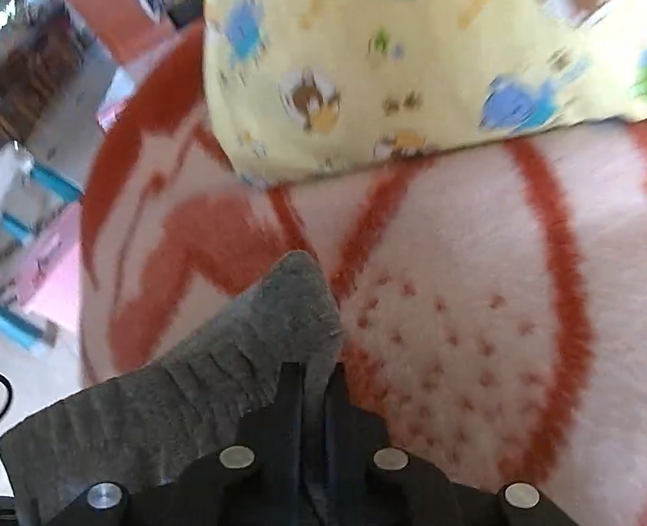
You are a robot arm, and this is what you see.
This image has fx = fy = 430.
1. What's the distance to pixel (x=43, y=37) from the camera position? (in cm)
Pixel (x=43, y=37) sits about 302.5 centimeters away.
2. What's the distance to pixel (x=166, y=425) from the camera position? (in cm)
Pixel (x=166, y=425) sits about 13.2 centimeters away.
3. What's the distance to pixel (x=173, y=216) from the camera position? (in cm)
Pixel (x=173, y=216) sits about 28.4 centimeters away.
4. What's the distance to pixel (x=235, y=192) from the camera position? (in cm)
Pixel (x=235, y=192) sits about 25.4 centimeters away.
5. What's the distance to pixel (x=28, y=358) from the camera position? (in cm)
Pixel (x=28, y=358) sits about 126.4 centimeters away.
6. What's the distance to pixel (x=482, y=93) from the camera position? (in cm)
Pixel (x=482, y=93) sits about 15.5 centimeters away.
